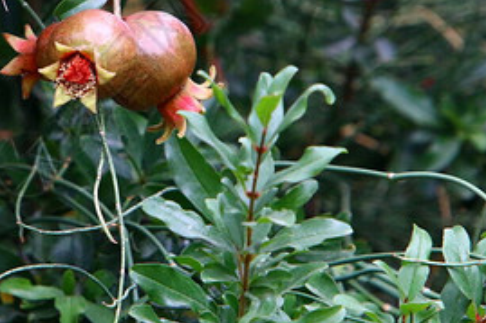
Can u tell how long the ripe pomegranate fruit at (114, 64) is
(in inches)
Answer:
3.9 inches
